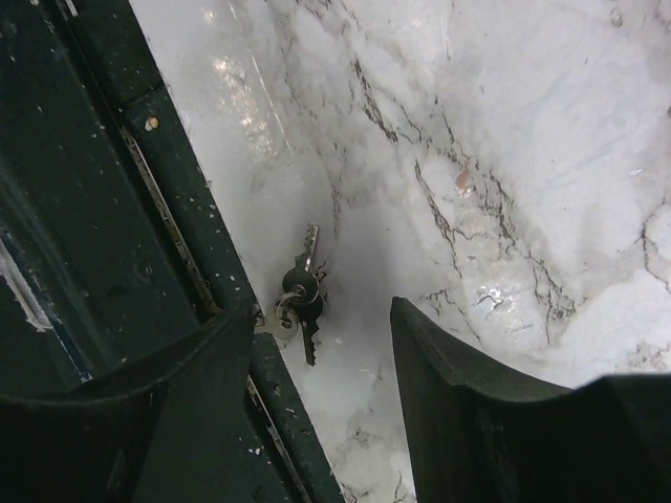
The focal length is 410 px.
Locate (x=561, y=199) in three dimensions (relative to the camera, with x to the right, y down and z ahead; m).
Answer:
(0.081, -0.020, 0.149)

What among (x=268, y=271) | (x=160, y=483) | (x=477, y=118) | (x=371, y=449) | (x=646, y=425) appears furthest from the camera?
(x=371, y=449)

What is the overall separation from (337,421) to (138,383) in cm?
12.2

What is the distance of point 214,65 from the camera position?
5.66 inches

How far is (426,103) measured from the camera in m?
0.143

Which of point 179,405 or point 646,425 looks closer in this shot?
point 646,425

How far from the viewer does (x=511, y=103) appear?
0.141m

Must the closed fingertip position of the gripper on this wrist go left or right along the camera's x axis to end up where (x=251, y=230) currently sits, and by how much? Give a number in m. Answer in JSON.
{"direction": "left", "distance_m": 0.028}

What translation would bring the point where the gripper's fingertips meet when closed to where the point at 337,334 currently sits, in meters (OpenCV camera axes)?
(0.006, 0.014, 0.021)

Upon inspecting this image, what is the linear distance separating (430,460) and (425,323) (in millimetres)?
36

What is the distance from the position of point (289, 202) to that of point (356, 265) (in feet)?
0.116

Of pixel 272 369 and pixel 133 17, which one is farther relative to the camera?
pixel 272 369

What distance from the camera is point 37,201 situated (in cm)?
16.2

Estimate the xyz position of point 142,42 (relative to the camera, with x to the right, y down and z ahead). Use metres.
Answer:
(-0.071, -0.076, 0.146)

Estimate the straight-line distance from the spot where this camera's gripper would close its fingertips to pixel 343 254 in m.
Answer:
0.024

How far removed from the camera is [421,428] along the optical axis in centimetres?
9.5

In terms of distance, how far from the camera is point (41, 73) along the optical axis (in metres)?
0.149

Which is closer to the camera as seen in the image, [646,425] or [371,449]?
[646,425]

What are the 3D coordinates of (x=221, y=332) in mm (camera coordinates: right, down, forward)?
(-31, 21, 108)

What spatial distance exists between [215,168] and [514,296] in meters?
0.125

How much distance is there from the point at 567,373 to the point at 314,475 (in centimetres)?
12.2

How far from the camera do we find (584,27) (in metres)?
0.133

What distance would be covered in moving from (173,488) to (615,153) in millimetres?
165

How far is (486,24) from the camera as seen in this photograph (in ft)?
0.442

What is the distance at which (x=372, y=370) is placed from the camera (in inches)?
6.82

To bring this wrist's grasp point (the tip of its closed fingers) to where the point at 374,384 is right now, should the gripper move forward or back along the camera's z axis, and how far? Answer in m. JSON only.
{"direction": "forward", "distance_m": 0.026}

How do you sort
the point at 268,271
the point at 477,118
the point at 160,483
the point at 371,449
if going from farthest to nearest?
the point at 371,449 > the point at 268,271 > the point at 477,118 > the point at 160,483
